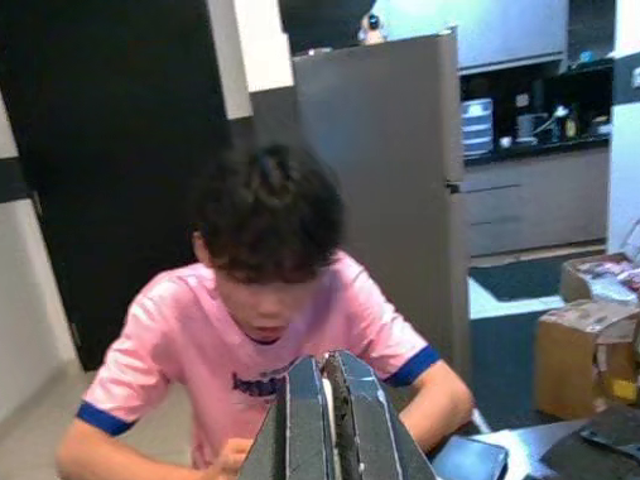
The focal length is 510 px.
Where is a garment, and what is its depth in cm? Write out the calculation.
Position in the image: (181, 337)
Edges: (78, 412), (380, 290)
Size in pixels = sqrt((380 - 78)^2 + (412 - 290)^2) = 326 px
Real size ≈ 44.8 cm
Distance = focal length * real size / size in pixels = 510 * 44.8 / 326 = 70.1 cm
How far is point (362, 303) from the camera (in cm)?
74.1
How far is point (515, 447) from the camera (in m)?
0.601
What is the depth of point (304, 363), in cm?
10.4
